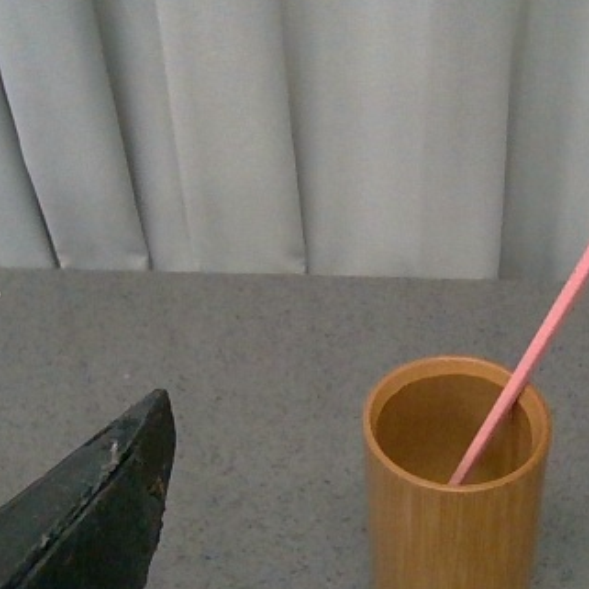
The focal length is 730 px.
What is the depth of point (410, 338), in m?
0.568
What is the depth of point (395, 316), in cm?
59.2
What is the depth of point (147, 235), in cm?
65.1
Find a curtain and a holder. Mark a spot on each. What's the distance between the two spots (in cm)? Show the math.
Curtain: pixel (364, 17), depth ≈ 54.3 cm
Holder: pixel (454, 549), depth ≈ 29.9 cm
Gap in the image plane ≈ 29.9 cm
Depth gap = 54.3 − 29.9 = 24.4 cm
Distance = √(gap in the image plane² + depth gap²) = √(29.9² + 24.4²) = 38.6 cm
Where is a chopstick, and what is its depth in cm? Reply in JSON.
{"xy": [545, 336], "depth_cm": 32.2}
